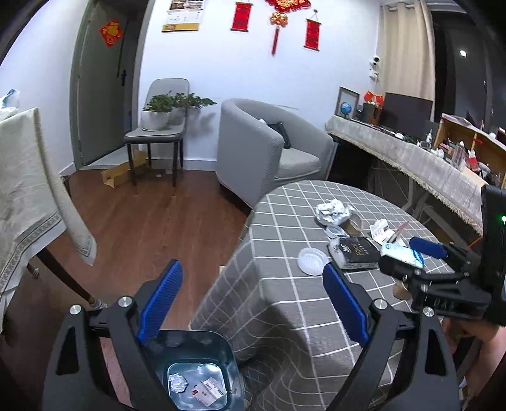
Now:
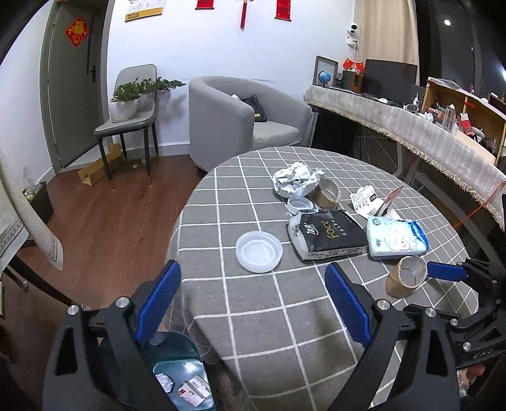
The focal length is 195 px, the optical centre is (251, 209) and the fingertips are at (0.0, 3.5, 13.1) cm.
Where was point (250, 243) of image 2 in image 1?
[306, 256]
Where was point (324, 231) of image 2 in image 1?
[354, 250]
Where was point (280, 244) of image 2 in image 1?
[326, 257]
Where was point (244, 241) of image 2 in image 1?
[302, 254]
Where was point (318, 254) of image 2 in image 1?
[350, 265]
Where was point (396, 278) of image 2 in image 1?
[401, 285]
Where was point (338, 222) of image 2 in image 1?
[362, 245]
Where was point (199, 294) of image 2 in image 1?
[276, 288]
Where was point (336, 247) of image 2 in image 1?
[362, 261]
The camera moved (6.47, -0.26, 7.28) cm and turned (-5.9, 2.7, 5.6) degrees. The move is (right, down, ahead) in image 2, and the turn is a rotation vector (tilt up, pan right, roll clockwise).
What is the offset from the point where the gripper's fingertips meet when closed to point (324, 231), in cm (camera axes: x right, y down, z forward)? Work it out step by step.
Same point in image 1: (354, 250)
Lens distortion: too large to triangulate
Depth by eye ≈ 17.4 cm
Right of the camera ≈ 6.9 cm
Down from the camera ≈ 2.1 cm
From the fingertips = (right, down, depth) - fingertips = (6.9, 2.1, 17.4) - (0.0, 3.5, 13.1) = (6.9, -1.4, 4.3) cm
If I closed now, would that point be between the fingertips? no
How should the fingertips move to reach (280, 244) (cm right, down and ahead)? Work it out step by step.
Same point in image 1: (326, 257)
Lens distortion: too large to triangulate
Depth by eye ≈ 17.3 cm
Right of the camera = (x - centre x) × depth / focal length = (280 - 251) × 17.3 / 195 = 2.6 cm
Down from the camera = (y - centre y) × depth / focal length = (244 - 209) × 17.3 / 195 = 3.1 cm
From the fingertips = (right, down, depth) - fingertips = (2.6, 3.1, 17.3) - (0.0, 3.5, 13.1) = (2.6, -0.4, 4.2) cm
If I closed now, would that point be between the fingertips? no
